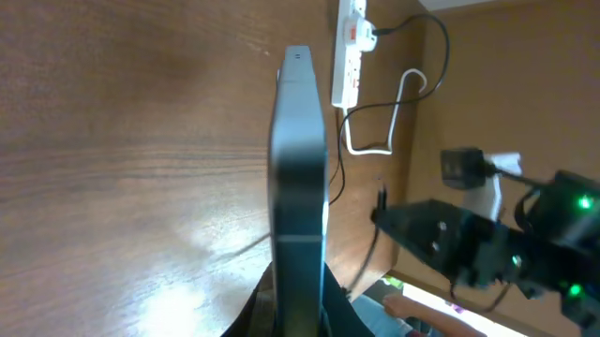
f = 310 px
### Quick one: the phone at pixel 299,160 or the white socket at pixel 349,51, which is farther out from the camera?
white socket

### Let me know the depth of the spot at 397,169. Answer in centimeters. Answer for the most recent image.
87.4

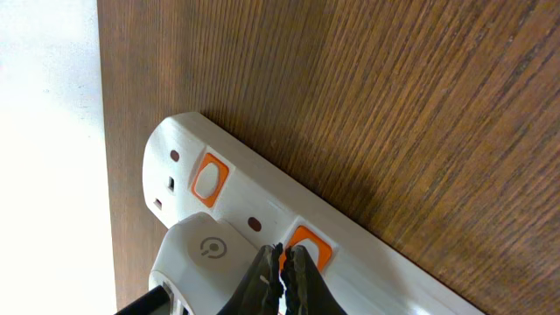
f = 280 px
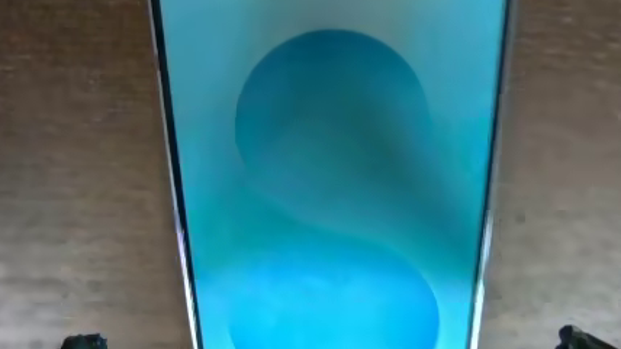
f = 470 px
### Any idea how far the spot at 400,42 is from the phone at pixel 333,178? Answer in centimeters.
3.2

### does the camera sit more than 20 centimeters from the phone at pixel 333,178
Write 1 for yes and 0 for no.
0

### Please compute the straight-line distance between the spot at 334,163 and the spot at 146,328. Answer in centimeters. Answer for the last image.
7.1

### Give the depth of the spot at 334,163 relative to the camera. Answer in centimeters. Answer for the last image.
10.3

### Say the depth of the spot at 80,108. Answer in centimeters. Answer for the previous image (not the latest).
23.0

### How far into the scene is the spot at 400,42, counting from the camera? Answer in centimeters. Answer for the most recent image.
9.5

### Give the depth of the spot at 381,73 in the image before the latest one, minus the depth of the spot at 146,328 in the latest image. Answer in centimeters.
-3.1

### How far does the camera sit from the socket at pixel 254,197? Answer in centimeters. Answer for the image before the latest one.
11.8

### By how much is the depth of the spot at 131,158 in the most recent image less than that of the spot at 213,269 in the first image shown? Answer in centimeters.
30.0

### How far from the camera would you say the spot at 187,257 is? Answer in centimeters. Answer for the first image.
38.0

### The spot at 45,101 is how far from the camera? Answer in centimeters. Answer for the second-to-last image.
20.8

